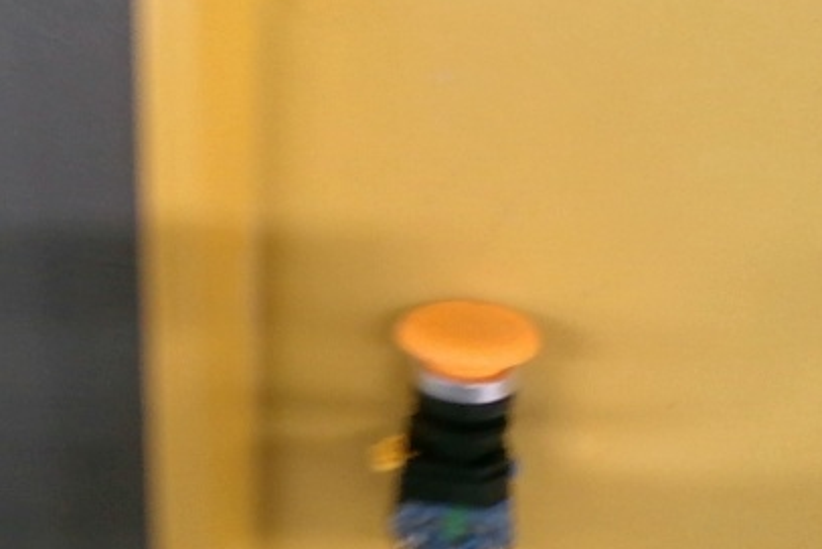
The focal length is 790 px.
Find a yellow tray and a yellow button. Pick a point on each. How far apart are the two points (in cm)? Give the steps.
Yellow tray: pixel (594, 77), depth ≈ 21.3 cm
Yellow button: pixel (466, 341), depth ≈ 21.4 cm
Difference in the image plane ≈ 8.0 cm
Depth difference = 21.4 − 21.3 = 0.1 cm
Distance = √(difference in the image plane² + depth difference²) = √(8.0² + 0.1²) = 8.0 cm
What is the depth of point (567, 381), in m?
0.24
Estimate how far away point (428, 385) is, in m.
0.22
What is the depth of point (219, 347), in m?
0.24
